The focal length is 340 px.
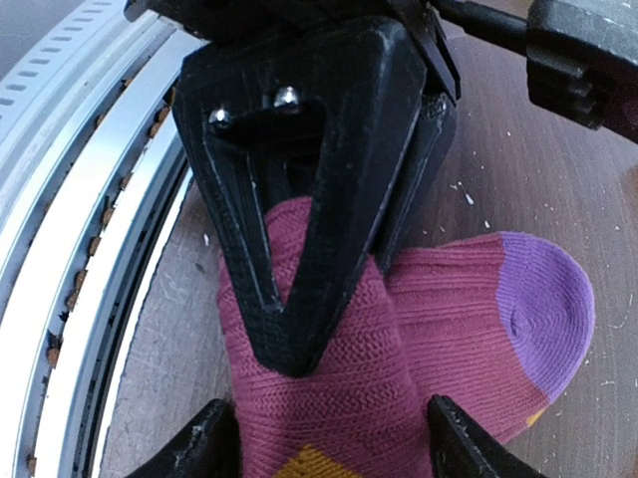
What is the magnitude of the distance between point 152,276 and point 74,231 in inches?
1.48

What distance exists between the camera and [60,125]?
117mm

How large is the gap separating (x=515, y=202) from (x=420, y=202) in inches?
4.60

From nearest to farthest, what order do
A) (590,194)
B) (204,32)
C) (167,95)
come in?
1. (204,32)
2. (167,95)
3. (590,194)

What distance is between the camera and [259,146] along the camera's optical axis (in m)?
0.086

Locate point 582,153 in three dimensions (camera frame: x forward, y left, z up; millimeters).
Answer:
(227, -223, 71)

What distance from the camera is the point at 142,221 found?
11.5 cm

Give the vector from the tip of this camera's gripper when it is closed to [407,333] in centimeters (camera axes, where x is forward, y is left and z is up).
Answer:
(1.6, -2.6, 2.2)

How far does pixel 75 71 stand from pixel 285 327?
0.172 m

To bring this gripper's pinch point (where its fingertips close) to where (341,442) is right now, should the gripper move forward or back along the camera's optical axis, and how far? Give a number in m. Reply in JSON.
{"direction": "back", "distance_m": 0.023}

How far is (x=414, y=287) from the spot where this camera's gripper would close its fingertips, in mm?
53

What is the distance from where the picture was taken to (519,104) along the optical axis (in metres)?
0.224

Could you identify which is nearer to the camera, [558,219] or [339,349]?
[339,349]

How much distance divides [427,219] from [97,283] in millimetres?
136

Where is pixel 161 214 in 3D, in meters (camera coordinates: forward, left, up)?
(0.119, 0.061, 0.008)

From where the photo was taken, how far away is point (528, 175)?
0.185 m

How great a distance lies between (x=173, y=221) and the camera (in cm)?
11.8

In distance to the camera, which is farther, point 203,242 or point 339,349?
point 203,242

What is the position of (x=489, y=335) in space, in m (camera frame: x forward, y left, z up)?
(0.116, -0.064, -0.038)

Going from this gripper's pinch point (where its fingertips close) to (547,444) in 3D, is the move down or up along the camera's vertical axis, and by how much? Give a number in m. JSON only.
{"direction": "down", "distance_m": 0.044}

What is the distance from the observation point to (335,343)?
74mm

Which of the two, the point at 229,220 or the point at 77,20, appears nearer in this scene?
the point at 229,220

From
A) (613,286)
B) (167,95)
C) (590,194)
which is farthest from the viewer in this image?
(590,194)

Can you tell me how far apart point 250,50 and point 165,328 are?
0.287 ft

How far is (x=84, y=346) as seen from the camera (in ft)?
0.296

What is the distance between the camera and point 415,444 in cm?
7.4

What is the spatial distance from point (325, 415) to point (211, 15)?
9.5 cm
